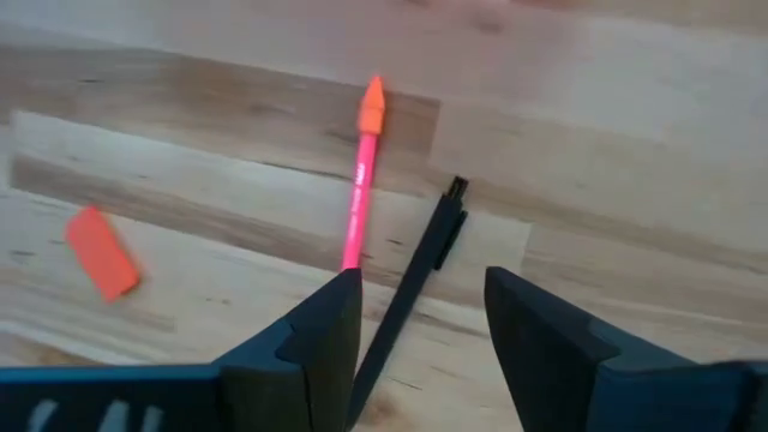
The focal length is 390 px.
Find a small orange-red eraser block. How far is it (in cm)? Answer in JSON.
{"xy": [91, 239], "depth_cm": 21.3}
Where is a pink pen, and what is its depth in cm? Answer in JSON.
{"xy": [372, 107], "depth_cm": 17.3}
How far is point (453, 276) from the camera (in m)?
0.180
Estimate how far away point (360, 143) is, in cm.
17.7
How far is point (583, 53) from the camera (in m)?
0.160
